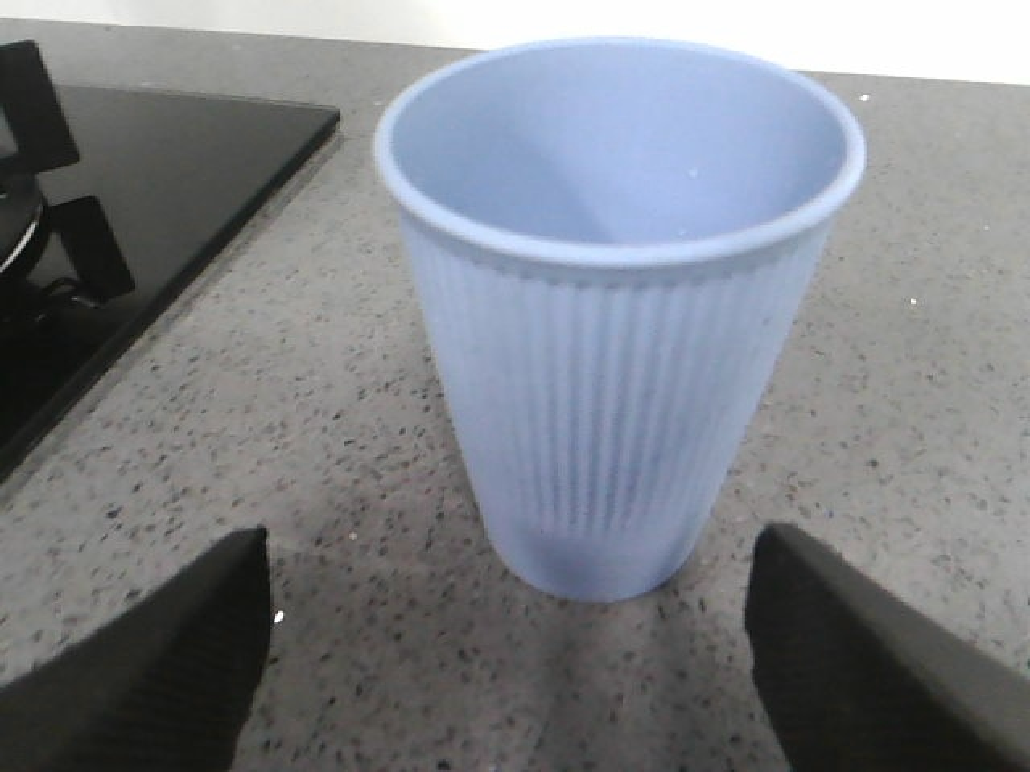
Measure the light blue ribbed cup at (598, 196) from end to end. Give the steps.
True size ~ 10.3 cm
Endpoints: (471, 479), (668, 42)
Size in pixels = sqrt((668 - 471)**2 + (479 - 42)**2) = 479 px
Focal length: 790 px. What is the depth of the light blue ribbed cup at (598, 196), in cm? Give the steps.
Distance = focal length * true size / size in pixels = 790 * 10.3 / 479 = 17.0 cm
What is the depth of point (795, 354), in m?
0.252
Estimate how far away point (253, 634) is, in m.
0.104
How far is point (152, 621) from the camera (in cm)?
8.6
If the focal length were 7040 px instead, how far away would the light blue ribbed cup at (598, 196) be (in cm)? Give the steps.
Distance = focal length * true size / size in pixels = 7040 * 10.3 / 479 = 151.4 cm
